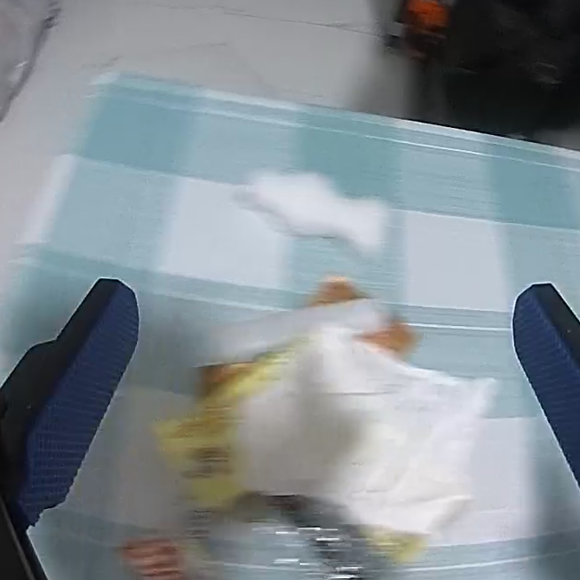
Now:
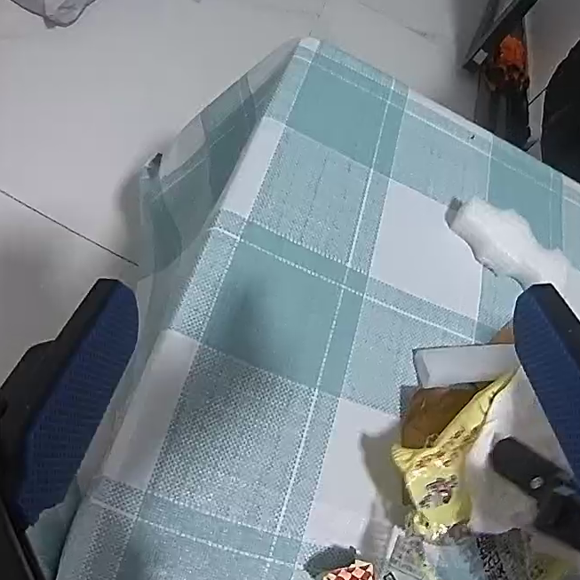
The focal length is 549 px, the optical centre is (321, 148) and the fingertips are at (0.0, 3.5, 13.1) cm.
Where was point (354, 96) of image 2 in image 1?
[149, 112]
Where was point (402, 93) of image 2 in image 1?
[200, 95]
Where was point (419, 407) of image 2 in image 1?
[211, 384]
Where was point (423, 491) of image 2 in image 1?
[185, 461]
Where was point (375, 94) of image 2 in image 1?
[169, 105]
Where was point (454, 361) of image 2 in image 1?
[250, 335]
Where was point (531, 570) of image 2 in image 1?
[385, 544]
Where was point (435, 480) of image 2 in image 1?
[205, 450]
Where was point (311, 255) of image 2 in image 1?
[102, 264]
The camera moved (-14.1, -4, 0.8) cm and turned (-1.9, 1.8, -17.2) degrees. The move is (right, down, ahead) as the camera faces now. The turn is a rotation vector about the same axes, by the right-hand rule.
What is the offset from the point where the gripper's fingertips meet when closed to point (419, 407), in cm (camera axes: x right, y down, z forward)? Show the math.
Same point in image 1: (211, 384)
Lens distortion: too large to triangulate
Depth by eye ≈ 24.5 cm
Right of the camera ≈ 4.8 cm
Down from the camera ≈ 12.7 cm
Offset = (right, down, depth) − fingertips = (4.8, 12.7, 24.5) − (0.0, 3.5, 13.1) = (4.8, 9.2, 11.4) cm
Would the fingertips close on that exact spot? no
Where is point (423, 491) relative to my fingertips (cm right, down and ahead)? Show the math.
Same point in image 1: (185, 461)
Lens distortion: too large to triangulate
Depth by eye ≈ 19.5 cm
Right of the camera ≈ 4.3 cm
Down from the camera ≈ 14.4 cm
Offset = (right, down, depth) − fingertips = (4.3, 14.4, 19.5) − (0.0, 3.5, 13.1) = (4.3, 10.9, 6.4) cm
Would the fingertips close on that exact spot? no
